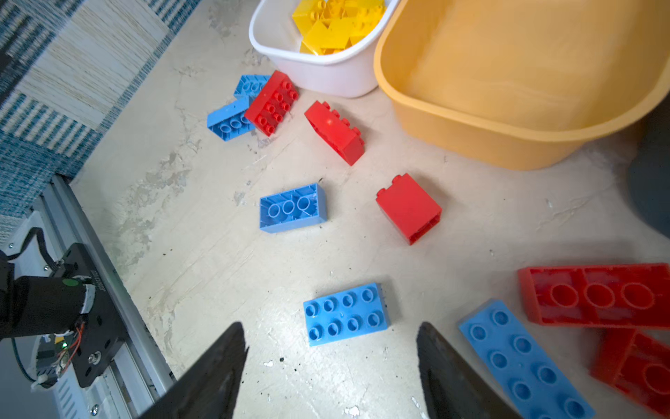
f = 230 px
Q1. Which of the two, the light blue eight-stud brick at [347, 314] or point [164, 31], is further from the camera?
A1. Point [164, 31]

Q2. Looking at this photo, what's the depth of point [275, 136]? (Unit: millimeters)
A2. 293 millimeters

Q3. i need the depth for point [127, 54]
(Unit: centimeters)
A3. 47.6 centimeters

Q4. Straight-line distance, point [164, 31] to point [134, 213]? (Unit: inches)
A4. 15.7 inches

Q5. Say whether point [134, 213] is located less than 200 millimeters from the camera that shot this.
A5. No

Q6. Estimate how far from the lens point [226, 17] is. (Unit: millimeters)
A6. 416 millimeters

